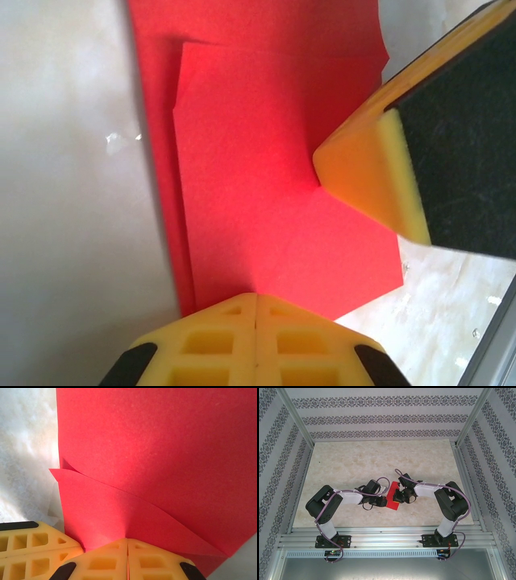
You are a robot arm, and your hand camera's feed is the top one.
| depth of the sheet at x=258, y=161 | 0.093 meters |
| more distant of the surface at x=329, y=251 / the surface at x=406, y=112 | The surface at x=329, y=251 |
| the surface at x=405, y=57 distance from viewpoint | 0.131 meters |
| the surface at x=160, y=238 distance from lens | 0.079 meters |
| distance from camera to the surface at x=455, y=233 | 0.066 meters |
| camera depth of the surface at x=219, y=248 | 0.088 meters |
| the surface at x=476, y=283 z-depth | 0.185 meters |
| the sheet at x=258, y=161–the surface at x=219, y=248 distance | 0.027 meters |
